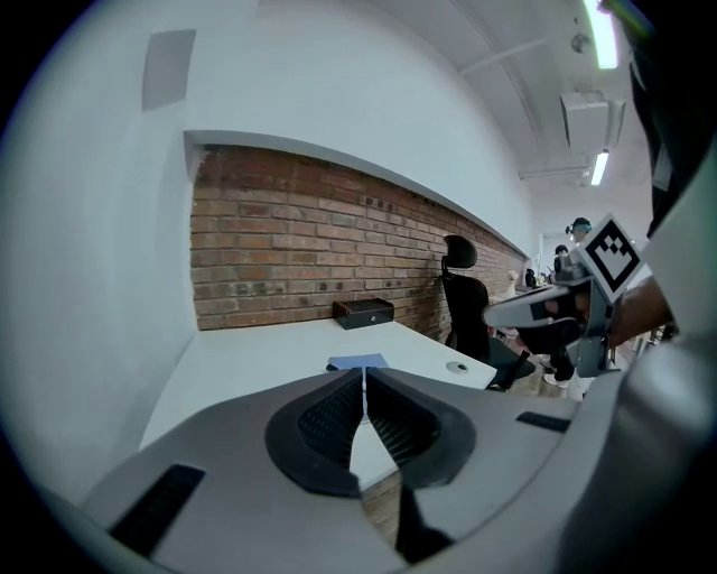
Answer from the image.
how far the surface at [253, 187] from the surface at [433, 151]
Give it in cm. 91.6
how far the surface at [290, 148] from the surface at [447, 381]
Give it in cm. 87.0
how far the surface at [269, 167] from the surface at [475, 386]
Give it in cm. 96.3
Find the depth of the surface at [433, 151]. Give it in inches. 30.0
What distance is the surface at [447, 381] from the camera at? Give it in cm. 36.5
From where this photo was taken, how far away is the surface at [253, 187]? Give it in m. 0.512
